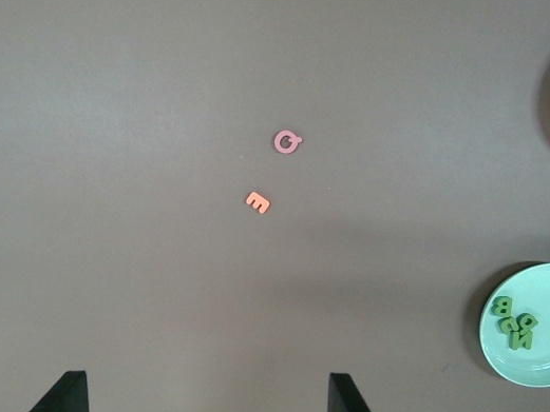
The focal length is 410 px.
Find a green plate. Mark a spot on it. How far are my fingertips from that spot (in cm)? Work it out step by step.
Where the fingertips would meet: at (207, 396), depth: about 16.4 cm
Green plate: at (536, 290), depth: about 62.5 cm
Ahead = object depth - fingertip depth = 62.5 - 16.4 = 46.1 cm
Right of the fingertips: about 47.8 cm
Down from the fingertips: about 1.3 cm
Straight-line distance = sqrt(ahead^2 + right^2 + down^2) = sqrt(46.1^2 + 47.8^2 + 1.3^2) = 66.4 cm
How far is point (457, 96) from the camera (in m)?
0.58
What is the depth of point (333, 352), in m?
0.66
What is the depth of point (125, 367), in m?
0.67
